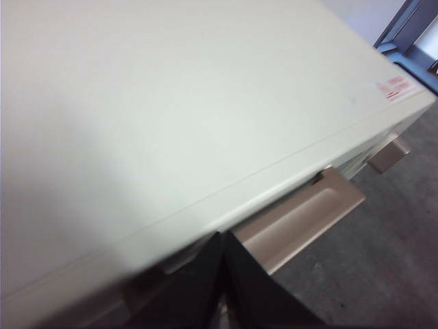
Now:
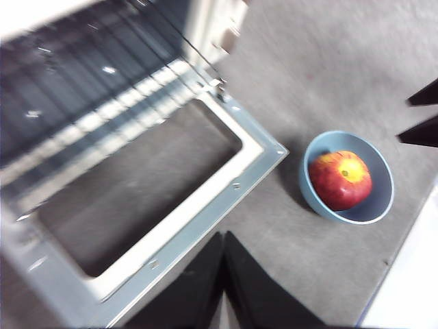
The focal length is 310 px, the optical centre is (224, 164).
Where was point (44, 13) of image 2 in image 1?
[222, 212]
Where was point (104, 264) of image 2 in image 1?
out of view
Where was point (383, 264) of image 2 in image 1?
out of view
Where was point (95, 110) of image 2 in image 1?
hidden
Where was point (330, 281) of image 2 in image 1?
out of view
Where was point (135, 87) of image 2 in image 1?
hidden
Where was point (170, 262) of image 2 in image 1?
out of view
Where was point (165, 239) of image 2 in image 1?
out of view
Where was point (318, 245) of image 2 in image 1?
out of view
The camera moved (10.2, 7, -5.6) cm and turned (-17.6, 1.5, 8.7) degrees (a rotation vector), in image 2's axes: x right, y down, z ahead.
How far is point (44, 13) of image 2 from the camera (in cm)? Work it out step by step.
Same point in image 1: (222, 212)
Lens distortion: small
With the camera's turn undone = (222, 212) rotated by (17.6, -1.5, -8.7) degrees = (214, 117)
Parallax in x = 214 − 44 = 170 px
Pixels from centre = 214 − 224 = -10 px
Depth = (focal length × move right − pixels from centre × move ahead) / parallax = (310 × 10.2 − (-10) × (-5.6)) / 170 = (3162 − 56) / 170 = 3106 / 170 = 18.3 cm
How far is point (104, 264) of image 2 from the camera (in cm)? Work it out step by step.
Same point in image 1: out of view, so can't triangulate
Depth by eye ≈ 32.9 cm
